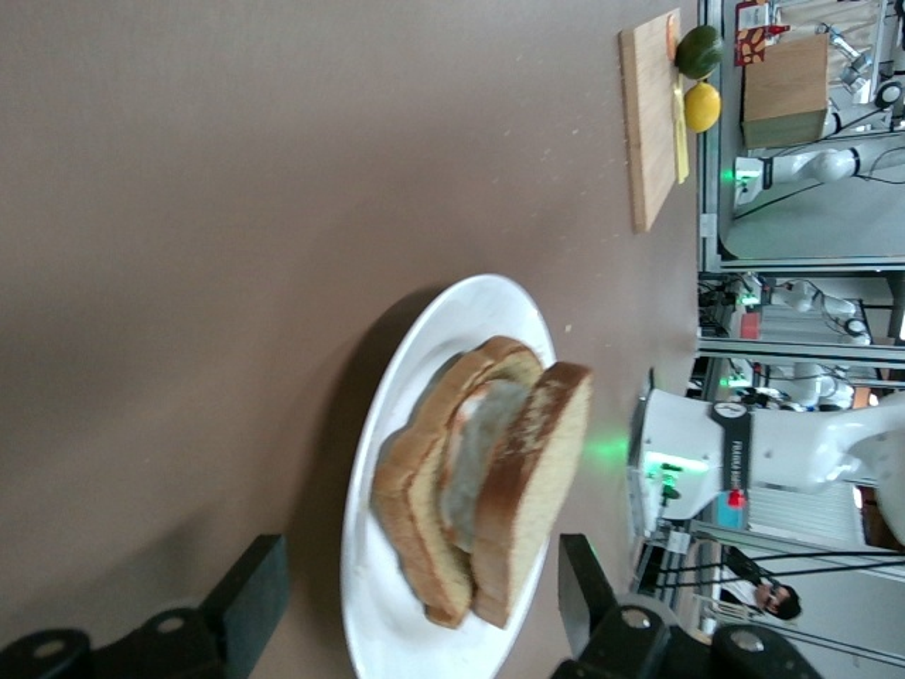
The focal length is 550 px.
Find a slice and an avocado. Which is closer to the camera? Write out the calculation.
Slice: pixel (539, 453), depth: about 23.3 cm
Avocado: pixel (699, 53), depth: about 79.7 cm
Comparison: 23.3 < 79.7
Closer to the camera: slice
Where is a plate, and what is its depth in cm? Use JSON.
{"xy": [393, 642], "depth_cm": 24.6}
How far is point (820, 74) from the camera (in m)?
2.363
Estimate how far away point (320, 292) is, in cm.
21.9
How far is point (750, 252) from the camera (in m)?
2.089
